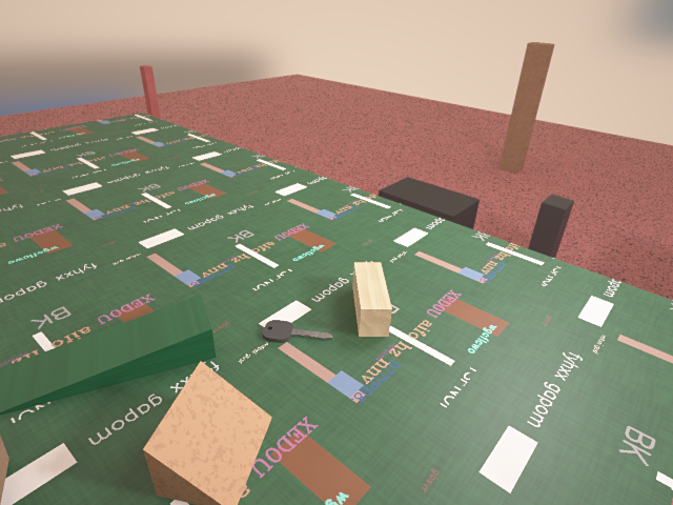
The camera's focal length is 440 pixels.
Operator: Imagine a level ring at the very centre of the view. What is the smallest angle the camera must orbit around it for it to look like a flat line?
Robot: 31°.
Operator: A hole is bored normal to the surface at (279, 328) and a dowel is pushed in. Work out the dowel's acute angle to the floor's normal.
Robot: 0°.
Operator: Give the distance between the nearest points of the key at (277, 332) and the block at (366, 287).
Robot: 2 centimeters.
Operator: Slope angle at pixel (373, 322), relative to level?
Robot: 90°.
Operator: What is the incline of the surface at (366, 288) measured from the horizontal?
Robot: 0°.
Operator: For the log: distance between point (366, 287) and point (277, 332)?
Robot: 8 centimeters.
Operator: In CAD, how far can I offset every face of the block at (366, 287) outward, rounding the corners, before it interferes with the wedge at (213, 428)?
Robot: 9 centimeters.
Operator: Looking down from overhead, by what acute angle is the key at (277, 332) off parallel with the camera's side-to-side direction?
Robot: 9°.
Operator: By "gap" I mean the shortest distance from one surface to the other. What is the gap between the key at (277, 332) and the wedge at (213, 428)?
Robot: 6 centimeters.
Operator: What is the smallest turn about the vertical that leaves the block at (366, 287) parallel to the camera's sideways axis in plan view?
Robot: 88°.
